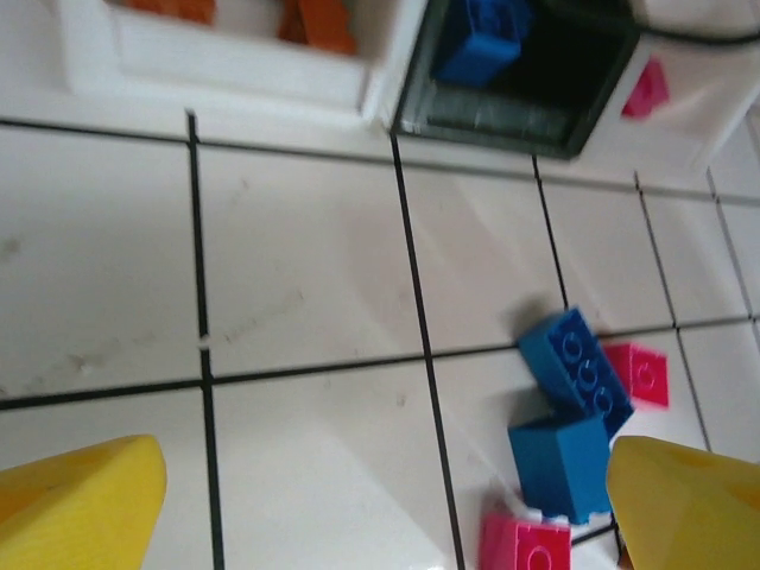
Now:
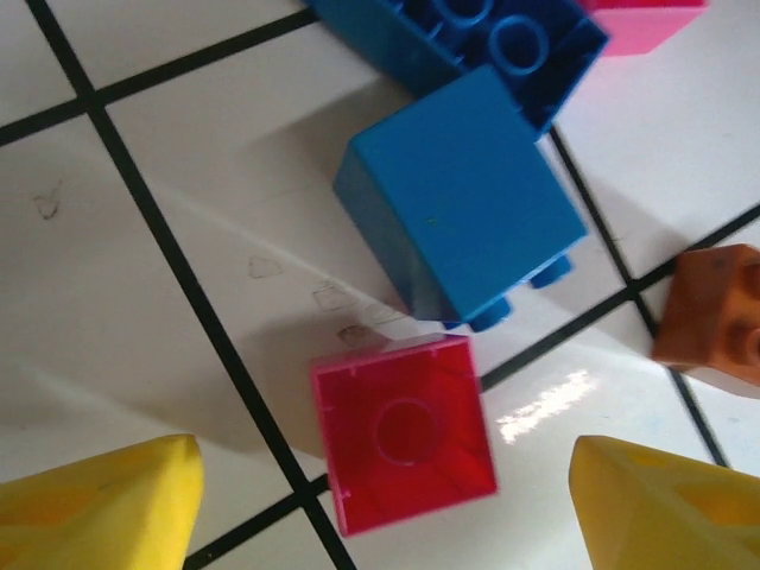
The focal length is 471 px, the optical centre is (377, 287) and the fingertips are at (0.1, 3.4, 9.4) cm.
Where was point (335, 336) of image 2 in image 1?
[493, 505]
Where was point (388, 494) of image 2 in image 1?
out of view
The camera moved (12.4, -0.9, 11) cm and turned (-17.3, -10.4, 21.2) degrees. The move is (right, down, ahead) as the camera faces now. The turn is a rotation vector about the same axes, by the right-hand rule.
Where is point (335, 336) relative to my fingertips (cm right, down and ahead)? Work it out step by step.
Same point in image 1: (493, 505)
Lens distortion: small
With the camera's turn undone = (493, 505) rotated by (17.3, 10.4, -21.2) degrees = (622, 291)
Disparity in x = 622 - 335 = 287 px
Pixels from centre = 622 - 377 = 245 px
Depth = (focal length · move right - pixels from centre · move ahead) / disparity = (471 · 12.4 - 245 · 11) / 287 = (5840.4 - 2695) / 287 = 3145.4 / 287 = 11.0 cm
Right of the camera = (x - centre x) · depth / focal length = (335 - 377) · 11.0 / 471 = -1.0 cm
Down from the camera = (y - centre y) · depth / focal length = (336 - 287) · 11.0 / 471 = 1.1 cm
Offset = (right, down, depth) - fingertips = (-1.0, 1.1, 11.0) - (0.1, 3.4, 9.4) = (-1.1, -2.3, 1.6) cm
Between the fingers? no
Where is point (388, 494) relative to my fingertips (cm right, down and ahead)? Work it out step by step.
Same point in image 1: out of view, so can't triangulate
Depth ≈ 8.9 cm
Right of the camera = (x - centre x) · depth / focal length = (388 - 377) · 8.9 / 471 = 0.2 cm
Down from the camera = (y - centre y) · depth / focal length = (494 - 287) · 8.9 / 471 = 3.9 cm
Offset = (right, down, depth) - fingertips = (0.2, 3.9, 8.9) - (0.1, 3.4, 9.4) = (0.1, 0.5, -0.5) cm
Between the fingers? yes
